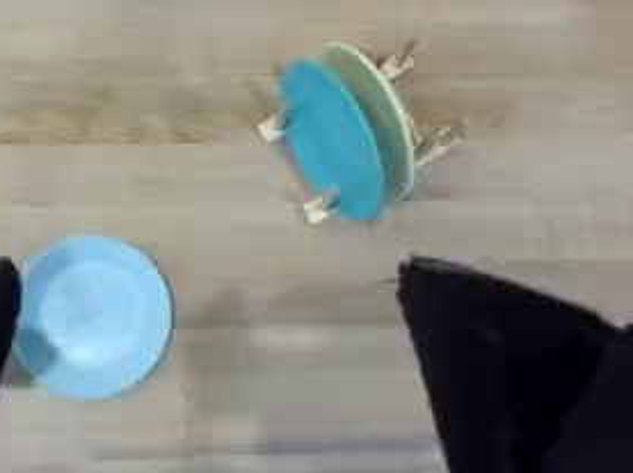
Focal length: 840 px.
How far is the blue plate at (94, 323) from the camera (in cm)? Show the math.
Real size: about 11.4 cm
Opposite edges: (83, 399), (106, 238)
Size in pixels = sqrt((106 - 83)^2 + (399 - 238)^2) = 163 px
Distance from the camera = focal length * real size / size in pixels = 840 * 11.4 / 163 = 58.7 cm
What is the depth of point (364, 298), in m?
0.602
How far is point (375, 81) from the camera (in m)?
0.507
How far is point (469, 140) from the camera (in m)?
0.621
